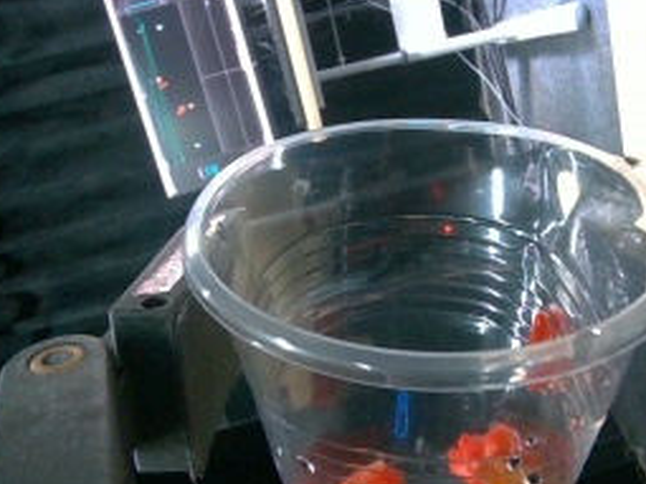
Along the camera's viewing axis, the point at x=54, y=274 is 2.009 m out.
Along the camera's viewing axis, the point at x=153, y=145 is 1.713 m out.
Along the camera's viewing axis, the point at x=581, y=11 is 1.350 m out.
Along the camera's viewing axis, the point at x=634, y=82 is 0.355 m out.
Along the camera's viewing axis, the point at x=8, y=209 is 1.950 m out.
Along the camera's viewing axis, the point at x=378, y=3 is 1.816 m out.
